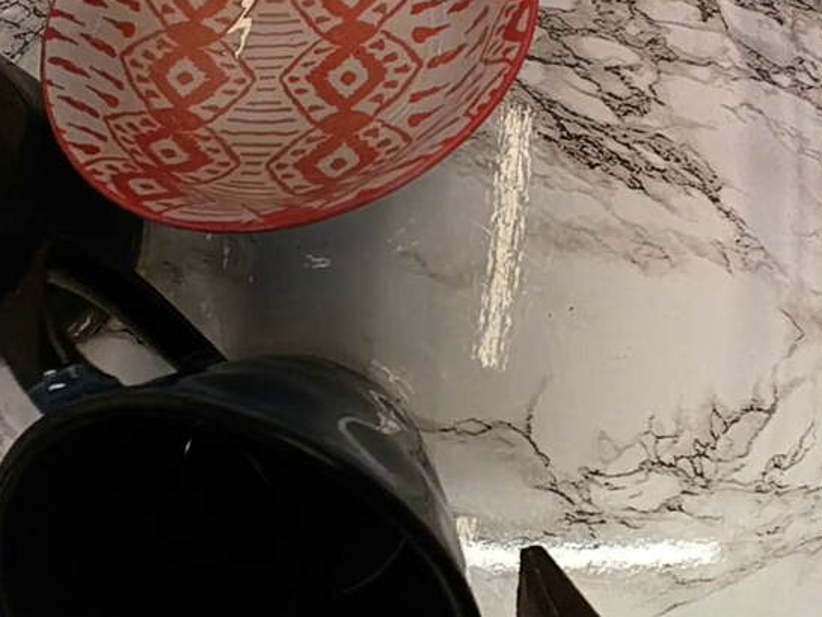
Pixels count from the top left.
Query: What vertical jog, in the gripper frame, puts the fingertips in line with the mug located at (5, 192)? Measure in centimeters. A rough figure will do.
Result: up by 8 cm
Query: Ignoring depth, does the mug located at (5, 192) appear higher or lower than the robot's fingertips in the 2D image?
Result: higher
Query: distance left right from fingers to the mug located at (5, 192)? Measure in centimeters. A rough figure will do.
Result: left by 8 cm
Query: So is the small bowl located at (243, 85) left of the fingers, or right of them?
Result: left
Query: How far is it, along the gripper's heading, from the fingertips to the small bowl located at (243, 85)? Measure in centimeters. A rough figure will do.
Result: approx. 9 cm
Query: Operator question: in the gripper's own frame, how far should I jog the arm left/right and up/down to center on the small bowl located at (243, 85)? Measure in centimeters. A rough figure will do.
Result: left by 5 cm; up by 9 cm
